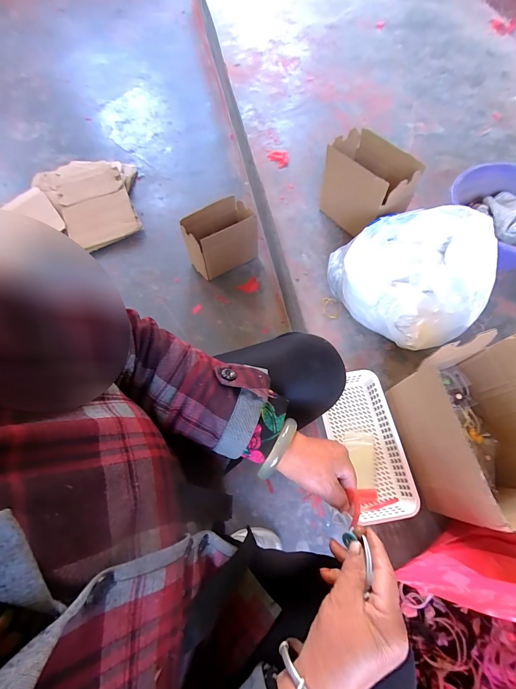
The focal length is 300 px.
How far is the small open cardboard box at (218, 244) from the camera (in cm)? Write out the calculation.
Opposite edges: (187, 253), (256, 218)
True size ≈ 23.9 cm
Size in the image = √((256 − 187)² + (253 − 218)²) = 77 px
Distance = focal length × true size / size in the image = 300 × 23.9 / 77 = 93.1 cm
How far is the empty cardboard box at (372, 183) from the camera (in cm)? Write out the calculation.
Opposite edges: (390, 142), (339, 227)
True size ≈ 24.3 cm
Size in the image = √((390 − 339)² + (227 − 142)²) = 99 px
Distance = focal length × true size / size in the image = 300 × 24.3 / 99 = 73.6 cm
